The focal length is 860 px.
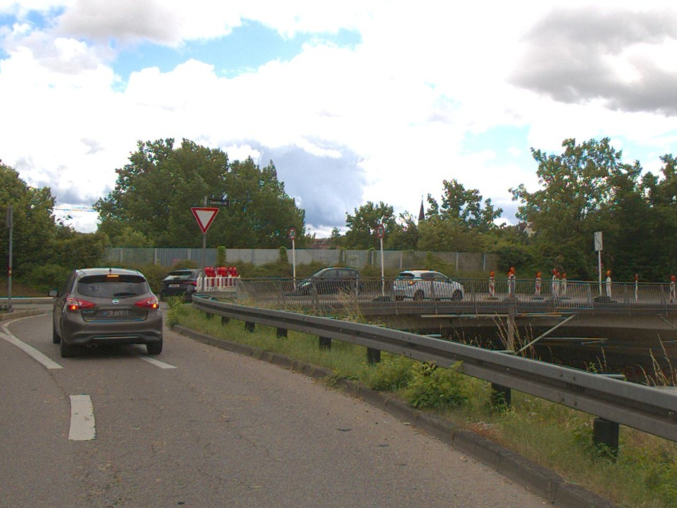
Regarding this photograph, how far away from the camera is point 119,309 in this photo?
14731mm

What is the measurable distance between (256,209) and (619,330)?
116ft

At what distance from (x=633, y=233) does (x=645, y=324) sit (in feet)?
62.4

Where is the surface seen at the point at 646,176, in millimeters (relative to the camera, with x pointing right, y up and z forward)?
(21462, 5176, 60354)

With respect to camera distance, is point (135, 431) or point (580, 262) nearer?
point (135, 431)

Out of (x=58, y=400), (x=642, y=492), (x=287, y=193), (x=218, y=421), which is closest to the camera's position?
(x=642, y=492)

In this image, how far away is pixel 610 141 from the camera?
60.9m

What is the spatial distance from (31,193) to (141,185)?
25.5 meters

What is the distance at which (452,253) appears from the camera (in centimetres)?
5754

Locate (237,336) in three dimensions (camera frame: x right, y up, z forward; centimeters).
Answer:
(-198, -155, 1698)

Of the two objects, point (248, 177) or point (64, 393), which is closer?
point (64, 393)

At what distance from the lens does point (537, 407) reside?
960cm

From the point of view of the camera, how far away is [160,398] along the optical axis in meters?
10.5

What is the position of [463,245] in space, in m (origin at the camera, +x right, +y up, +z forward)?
(8.49, 0.59, 59.02)

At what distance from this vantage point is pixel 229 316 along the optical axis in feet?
63.8

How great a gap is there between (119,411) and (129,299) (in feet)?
18.3

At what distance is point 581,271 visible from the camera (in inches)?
2383

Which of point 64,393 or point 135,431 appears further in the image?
point 64,393

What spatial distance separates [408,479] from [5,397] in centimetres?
625

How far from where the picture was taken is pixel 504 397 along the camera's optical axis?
8962 millimetres

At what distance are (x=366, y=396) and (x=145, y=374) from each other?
12.9 feet

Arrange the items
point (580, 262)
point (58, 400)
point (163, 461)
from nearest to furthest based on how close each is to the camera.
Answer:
point (163, 461)
point (58, 400)
point (580, 262)

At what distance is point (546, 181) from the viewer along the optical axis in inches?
2378
